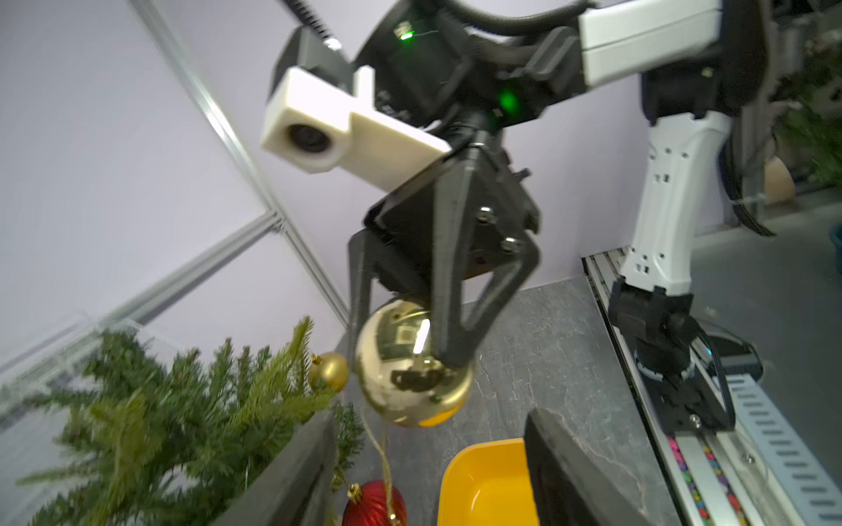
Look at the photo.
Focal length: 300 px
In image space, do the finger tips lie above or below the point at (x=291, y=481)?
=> above
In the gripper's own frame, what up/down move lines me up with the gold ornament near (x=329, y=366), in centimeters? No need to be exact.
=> 22 centimeters down
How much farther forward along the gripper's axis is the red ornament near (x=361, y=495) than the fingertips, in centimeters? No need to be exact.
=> 9 centimeters
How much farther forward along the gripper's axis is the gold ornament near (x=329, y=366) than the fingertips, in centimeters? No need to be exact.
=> 24 centimeters
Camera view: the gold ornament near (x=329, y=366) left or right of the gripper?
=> left
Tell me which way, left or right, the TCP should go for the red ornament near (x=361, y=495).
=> left
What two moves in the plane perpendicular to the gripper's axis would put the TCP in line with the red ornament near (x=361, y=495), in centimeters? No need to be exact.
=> 6 centimeters left; 22 centimeters down
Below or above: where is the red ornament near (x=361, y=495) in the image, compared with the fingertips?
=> below
